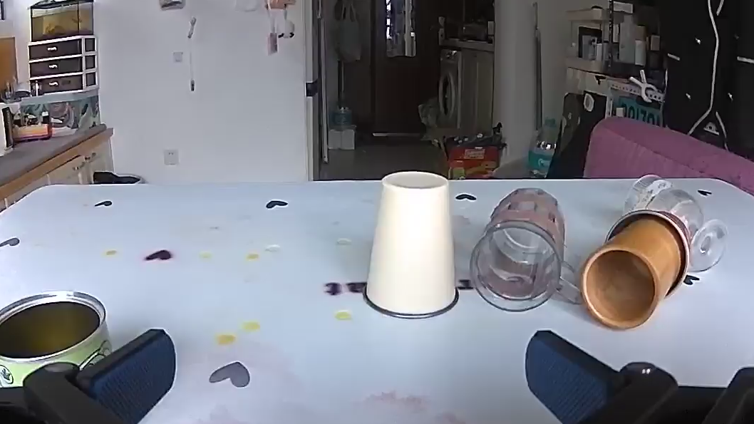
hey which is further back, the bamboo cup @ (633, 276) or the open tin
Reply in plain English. The bamboo cup is farther.
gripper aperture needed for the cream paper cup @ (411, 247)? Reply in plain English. It measures about 6.6 centimeters.
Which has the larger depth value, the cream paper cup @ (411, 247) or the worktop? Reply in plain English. The worktop lies farther out.
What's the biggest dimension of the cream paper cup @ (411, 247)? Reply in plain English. I'd guess 11.9 centimeters.
